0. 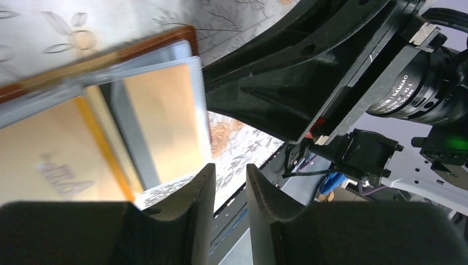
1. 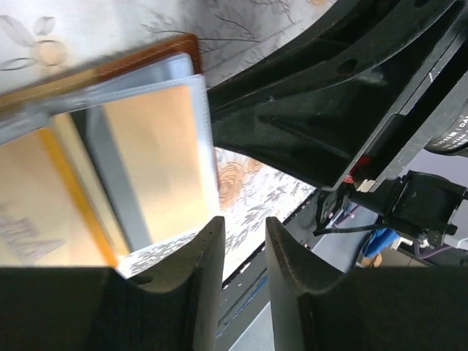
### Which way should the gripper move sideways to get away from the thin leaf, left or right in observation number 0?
right

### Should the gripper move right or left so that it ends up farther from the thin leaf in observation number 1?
right

